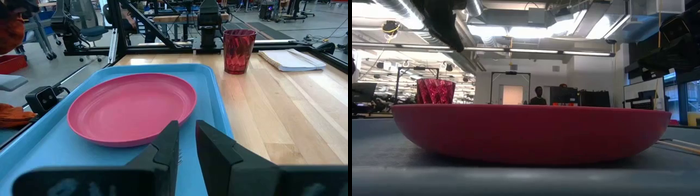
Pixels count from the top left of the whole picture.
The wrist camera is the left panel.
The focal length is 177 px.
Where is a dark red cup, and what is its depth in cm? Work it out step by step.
Position in the image: (239, 50)
Opposite edges: (239, 29), (239, 74)
Apparent span = 74 − 29 = 45 px
Actual span ≈ 12.9 cm
Distance = focal length × actual span / apparent span = 177 × 12.9 / 45 = 50.7 cm
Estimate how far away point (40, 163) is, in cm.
27.1
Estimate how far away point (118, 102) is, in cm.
40.4
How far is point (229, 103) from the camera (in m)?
0.39
